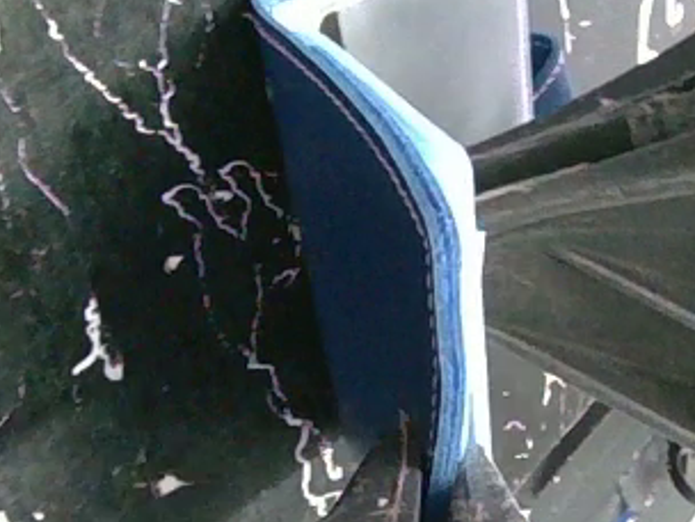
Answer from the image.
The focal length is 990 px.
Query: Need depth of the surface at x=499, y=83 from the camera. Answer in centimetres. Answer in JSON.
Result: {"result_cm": 21.9}
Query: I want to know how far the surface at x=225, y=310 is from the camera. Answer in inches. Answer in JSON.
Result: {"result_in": 7.4}
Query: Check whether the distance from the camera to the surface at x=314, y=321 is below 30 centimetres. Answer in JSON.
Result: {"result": true}
